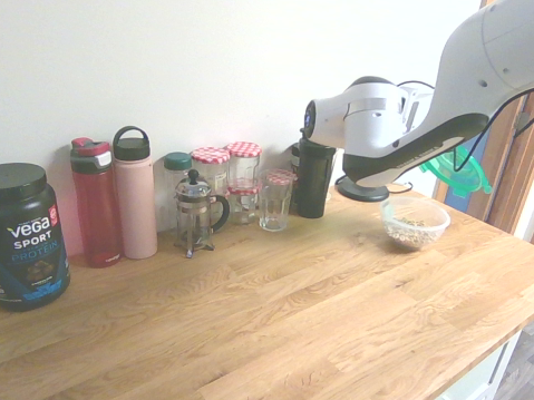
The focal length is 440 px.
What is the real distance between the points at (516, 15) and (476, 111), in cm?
11.5
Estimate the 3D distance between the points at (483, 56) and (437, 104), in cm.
8.3
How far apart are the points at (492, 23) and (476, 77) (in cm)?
5.7
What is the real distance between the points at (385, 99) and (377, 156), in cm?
9.5
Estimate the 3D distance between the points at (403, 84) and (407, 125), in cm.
7.8
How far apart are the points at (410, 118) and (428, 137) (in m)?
0.282
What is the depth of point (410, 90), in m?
0.807
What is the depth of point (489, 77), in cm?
49.0
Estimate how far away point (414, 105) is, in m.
0.832
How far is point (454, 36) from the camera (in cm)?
52.5
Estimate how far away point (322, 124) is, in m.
0.755
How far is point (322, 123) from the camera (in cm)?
75.4
